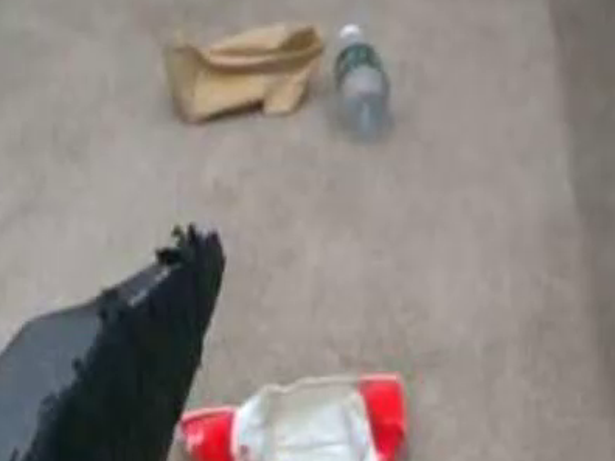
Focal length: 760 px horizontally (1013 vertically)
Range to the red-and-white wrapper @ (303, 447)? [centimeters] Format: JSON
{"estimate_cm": 53.5}
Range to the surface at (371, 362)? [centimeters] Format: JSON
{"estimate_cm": 64.6}
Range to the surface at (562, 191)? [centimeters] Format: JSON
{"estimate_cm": 81.6}
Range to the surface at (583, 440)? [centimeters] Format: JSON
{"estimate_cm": 56.9}
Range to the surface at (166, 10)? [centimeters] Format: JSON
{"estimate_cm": 117.3}
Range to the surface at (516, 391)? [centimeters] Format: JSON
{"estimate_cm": 61.1}
